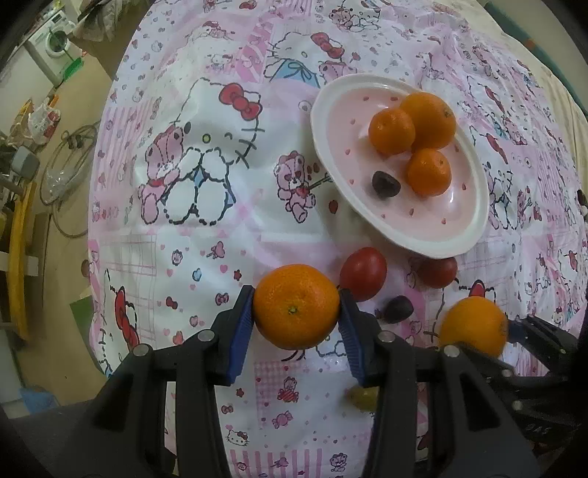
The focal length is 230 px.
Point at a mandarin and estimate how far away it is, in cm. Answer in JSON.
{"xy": [294, 299], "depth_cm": 9.8}
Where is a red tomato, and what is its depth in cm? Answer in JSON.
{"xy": [364, 269], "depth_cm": 14.3}
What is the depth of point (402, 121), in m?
0.160
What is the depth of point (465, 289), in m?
0.167
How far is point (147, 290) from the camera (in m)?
0.132
